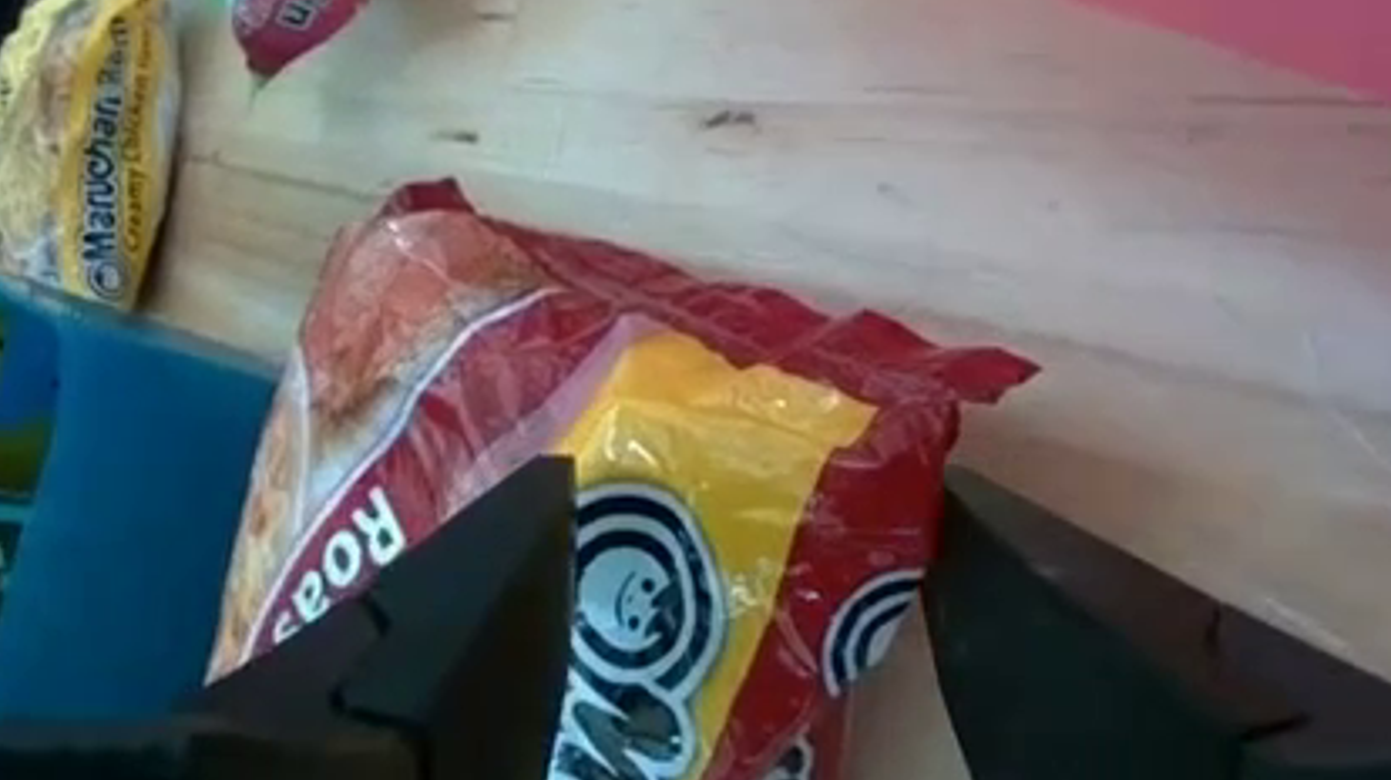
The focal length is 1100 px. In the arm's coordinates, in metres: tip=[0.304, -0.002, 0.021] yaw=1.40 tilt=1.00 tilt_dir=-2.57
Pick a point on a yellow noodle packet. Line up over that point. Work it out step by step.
Yellow noodle packet: pixel (78, 129)
Spot straight below the gripper: (755, 506)
Gap right in the image ≈ -0.256 m
Gap up in the image ≈ 0.137 m
Image right, in the arm's axes = (cos(yaw), sin(yaw)) = (cos(1.40), sin(1.40)) = (0.170, 0.985)
Image up, in the arm's axes = (-sin(yaw), cos(yaw)) = (-0.985, 0.170)
Move = gap right · image right + gap up · image up = -0.256 · (0.170, 0.985) + 0.137 · (-0.985, 0.170) = (-0.178, -0.229) m
Goal = tip + move = (0.304, -0.002) + (-0.178, -0.229) = (0.126, -0.231) m
Distance to move = √((-0.178)² + (-0.229)²) = 0.290 m
Lined up already (within 0.02 m)? 0.290 ≥ 0.02, so no
